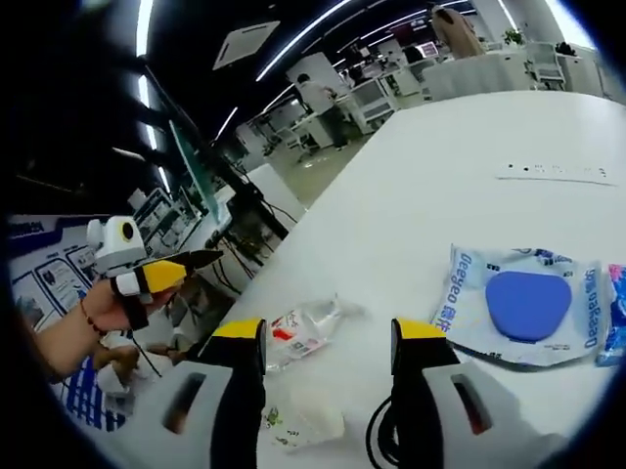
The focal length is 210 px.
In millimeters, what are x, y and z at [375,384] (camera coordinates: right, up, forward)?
(53, -166, 166)

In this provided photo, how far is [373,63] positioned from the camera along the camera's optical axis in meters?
2.384

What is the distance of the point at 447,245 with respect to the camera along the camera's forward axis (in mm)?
241

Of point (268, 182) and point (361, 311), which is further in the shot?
point (268, 182)

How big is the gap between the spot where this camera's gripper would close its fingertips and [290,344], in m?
0.130

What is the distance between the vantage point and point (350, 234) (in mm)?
382

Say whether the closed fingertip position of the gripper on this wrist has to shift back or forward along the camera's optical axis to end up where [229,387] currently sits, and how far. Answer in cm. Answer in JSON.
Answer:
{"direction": "back", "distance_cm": 8.4}

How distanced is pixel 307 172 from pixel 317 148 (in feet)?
3.672

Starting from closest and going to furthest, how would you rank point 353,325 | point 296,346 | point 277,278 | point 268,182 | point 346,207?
point 296,346
point 353,325
point 277,278
point 346,207
point 268,182

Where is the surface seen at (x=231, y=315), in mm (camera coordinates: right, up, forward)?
(-213, -201, 406)

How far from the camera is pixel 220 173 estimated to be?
487 mm

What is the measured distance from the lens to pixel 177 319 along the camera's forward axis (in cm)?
137.9

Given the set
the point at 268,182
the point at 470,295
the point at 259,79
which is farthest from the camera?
the point at 259,79

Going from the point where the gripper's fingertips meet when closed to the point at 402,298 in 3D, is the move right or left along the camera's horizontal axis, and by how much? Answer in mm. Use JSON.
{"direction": "right", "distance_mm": 84}

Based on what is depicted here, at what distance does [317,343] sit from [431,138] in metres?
0.550

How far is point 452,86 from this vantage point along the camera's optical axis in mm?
647

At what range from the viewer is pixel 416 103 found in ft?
11.342

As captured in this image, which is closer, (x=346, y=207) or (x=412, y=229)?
(x=412, y=229)

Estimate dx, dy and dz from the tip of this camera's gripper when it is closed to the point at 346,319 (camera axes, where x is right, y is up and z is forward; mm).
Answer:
(18, -67, 125)

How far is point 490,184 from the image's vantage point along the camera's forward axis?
0.254 m

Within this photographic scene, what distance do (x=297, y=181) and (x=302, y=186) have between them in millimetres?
400

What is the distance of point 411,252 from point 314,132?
4.135 metres

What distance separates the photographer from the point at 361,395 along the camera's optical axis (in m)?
0.163

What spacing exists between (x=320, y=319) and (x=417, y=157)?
419 millimetres

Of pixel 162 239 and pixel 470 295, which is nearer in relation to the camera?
pixel 470 295

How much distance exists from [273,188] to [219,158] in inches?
59.77

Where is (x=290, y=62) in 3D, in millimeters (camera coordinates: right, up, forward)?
(-788, 3897, 3633)
